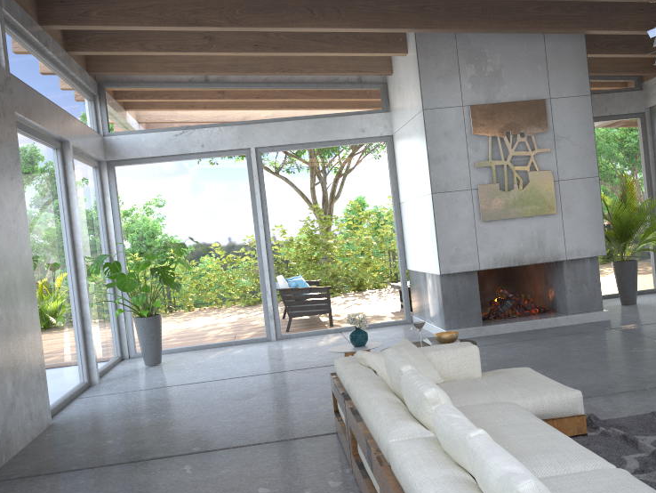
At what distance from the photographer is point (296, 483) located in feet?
14.3

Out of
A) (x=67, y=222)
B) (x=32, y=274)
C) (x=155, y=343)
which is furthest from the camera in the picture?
(x=155, y=343)

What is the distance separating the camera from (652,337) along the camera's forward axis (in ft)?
25.1

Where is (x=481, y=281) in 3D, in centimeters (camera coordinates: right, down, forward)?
(220, 50, 1122)

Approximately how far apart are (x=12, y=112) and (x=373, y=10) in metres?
3.77

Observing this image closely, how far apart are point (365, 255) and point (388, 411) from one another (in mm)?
7695

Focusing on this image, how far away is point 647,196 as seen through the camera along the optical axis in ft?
37.6

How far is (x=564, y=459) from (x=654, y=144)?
9.34 metres

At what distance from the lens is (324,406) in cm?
628

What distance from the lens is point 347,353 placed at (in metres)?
5.57

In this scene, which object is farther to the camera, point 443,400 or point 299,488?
point 299,488

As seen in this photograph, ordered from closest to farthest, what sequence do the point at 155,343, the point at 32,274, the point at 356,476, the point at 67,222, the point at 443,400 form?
the point at 443,400 → the point at 356,476 → the point at 32,274 → the point at 67,222 → the point at 155,343

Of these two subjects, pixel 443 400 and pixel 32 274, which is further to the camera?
pixel 32 274

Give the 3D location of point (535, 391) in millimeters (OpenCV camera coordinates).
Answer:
(1227, 854, 4591)

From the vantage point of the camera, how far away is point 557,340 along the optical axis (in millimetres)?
8170

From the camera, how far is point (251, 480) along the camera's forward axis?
4525mm

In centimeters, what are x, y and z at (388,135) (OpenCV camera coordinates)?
(85, -156, 1113)

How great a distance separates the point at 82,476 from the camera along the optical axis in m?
5.05

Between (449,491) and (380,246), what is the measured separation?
885 cm

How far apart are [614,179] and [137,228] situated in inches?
271

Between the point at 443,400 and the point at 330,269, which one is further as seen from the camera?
the point at 330,269

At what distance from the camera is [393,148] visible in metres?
11.2

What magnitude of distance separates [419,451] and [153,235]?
28.2 feet
